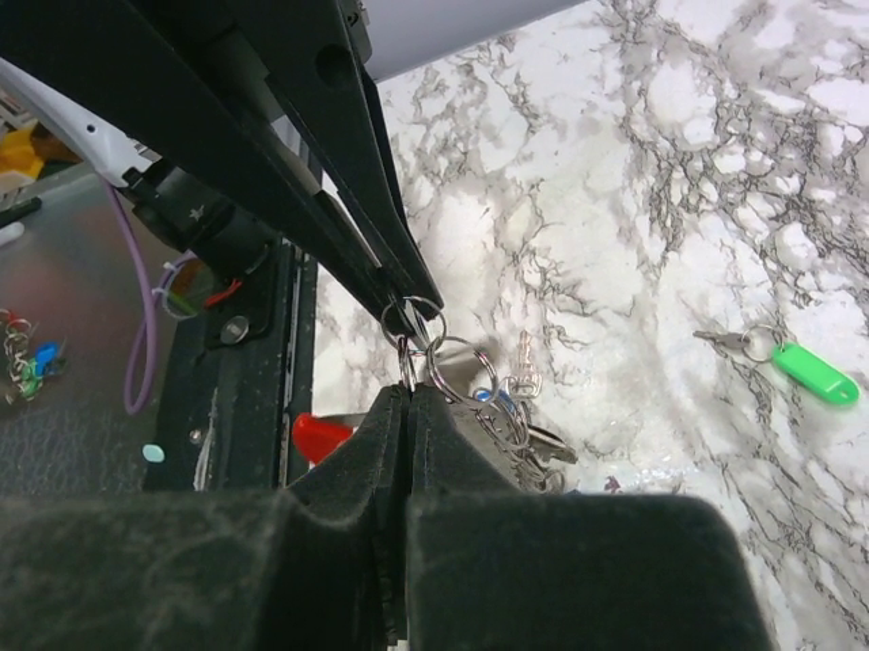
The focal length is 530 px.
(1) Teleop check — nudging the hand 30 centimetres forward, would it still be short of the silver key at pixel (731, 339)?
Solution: no
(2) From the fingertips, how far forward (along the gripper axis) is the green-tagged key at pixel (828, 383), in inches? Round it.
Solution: about 3 inches
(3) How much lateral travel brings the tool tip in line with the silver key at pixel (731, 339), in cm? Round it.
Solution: 19 centimetres right
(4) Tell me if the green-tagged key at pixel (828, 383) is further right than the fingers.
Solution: yes
